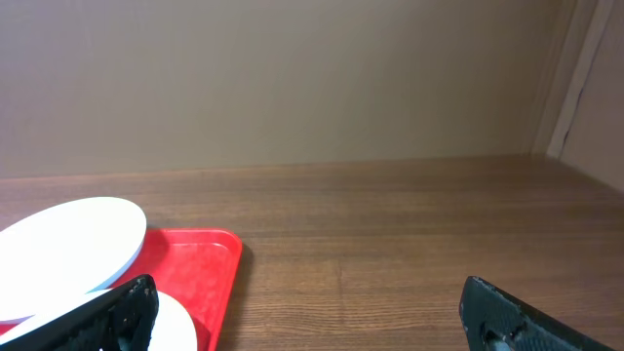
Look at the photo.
(1) The plate at (68, 239) sideways from the fingers: how far? (in cm) A rough figure will do. Positive means right.
Solution: -30
